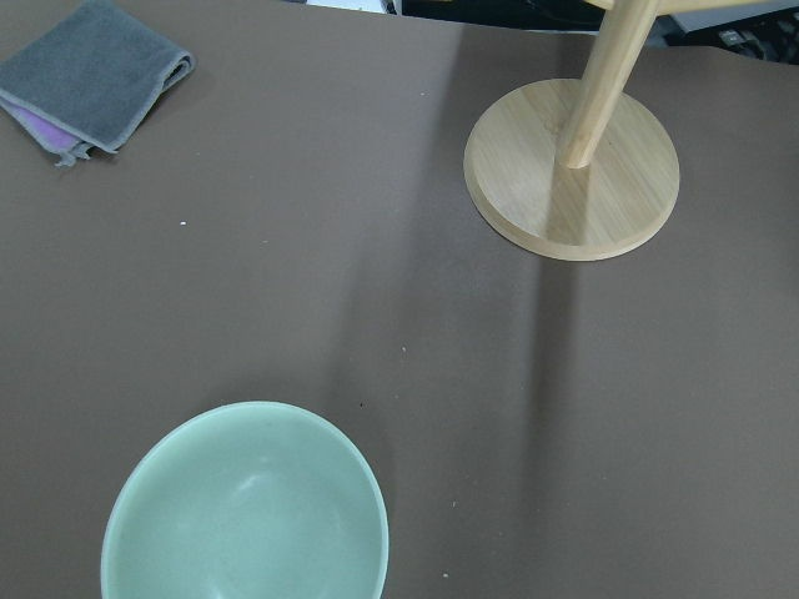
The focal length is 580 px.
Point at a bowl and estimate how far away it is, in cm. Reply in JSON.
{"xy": [254, 502], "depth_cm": 32.5}
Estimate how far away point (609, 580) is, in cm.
31.1
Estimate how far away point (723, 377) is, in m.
0.354
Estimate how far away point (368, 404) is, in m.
0.353
